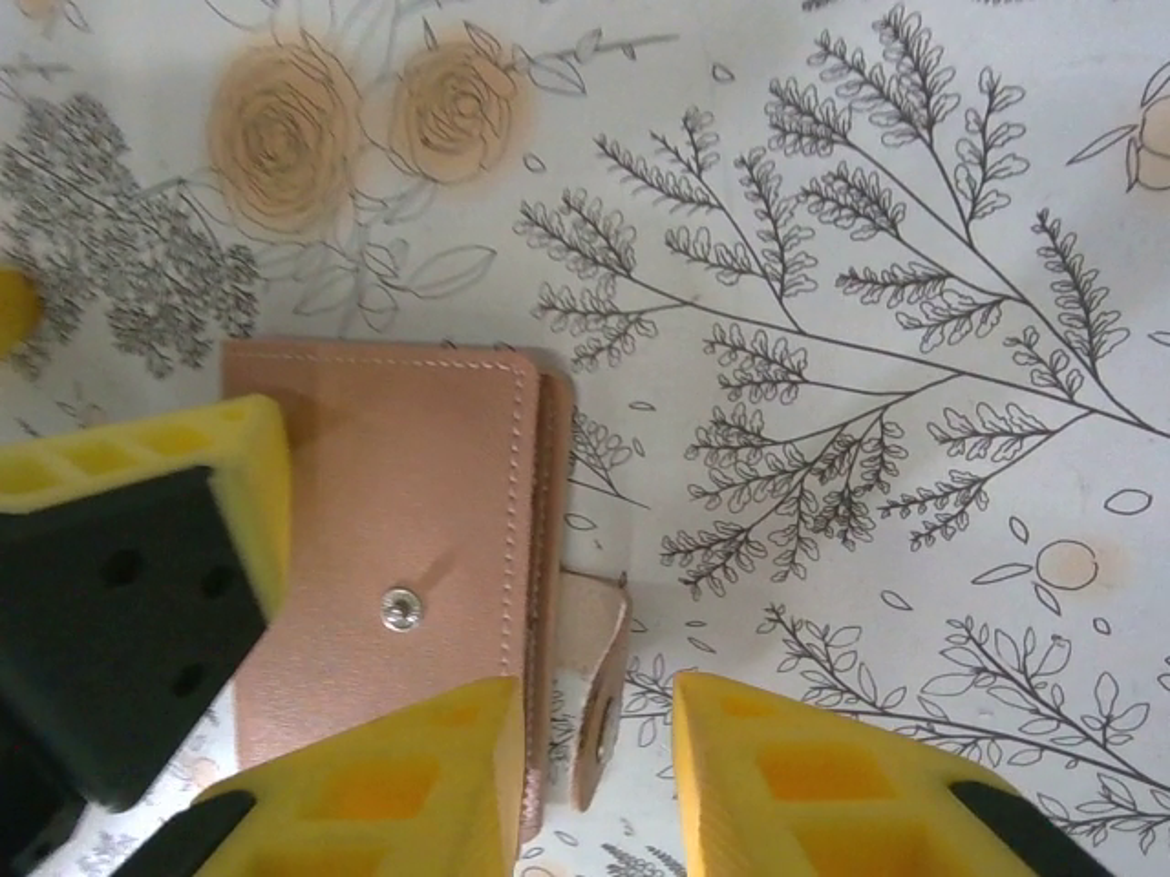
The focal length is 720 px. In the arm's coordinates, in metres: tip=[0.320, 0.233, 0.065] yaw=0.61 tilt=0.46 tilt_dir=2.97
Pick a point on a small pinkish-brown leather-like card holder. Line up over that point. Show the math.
Small pinkish-brown leather-like card holder: at (428, 585)
Going straight down, the gripper lands at: (681, 586)
Offset right in the picture ~ -0.049 m
Offset up in the picture ~ -0.001 m
Picture right, in the arm's axes = (cos(yaw), sin(yaw)) = (cos(0.61), sin(0.61)) = (0.820, 0.573)
Picture up, in the arm's axes = (-sin(yaw), cos(yaw)) = (-0.573, 0.820)
Move = offset right * picture right + offset up * picture up = -0.049 * (0.820, 0.573) + (-0.001) * (-0.573, 0.820) = (-0.040, -0.029) m
Target = tip + move = (0.320, 0.233) + (-0.040, -0.029) = (0.280, 0.204) m
Length of the move = sqrt((-0.040)**2 + (-0.029)**2) = 0.049 m
Lined up already (within 0.02 m)? 0.049 >= 0.02, so no
